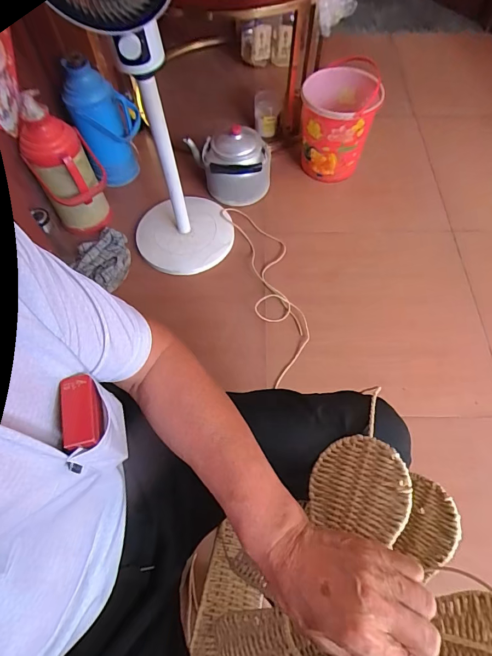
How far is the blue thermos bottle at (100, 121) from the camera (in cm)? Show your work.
Endpoints: (63, 58), (132, 182)
Physical span ≈ 41.7 cm
Apparent span = √((132 - 63)² + (182 - 58)²) = 142 px
Focal length ≈ 390 px
Depth = focal length × physical span / apparent span = 390 × 41.7 / 142 = 114.5 cm
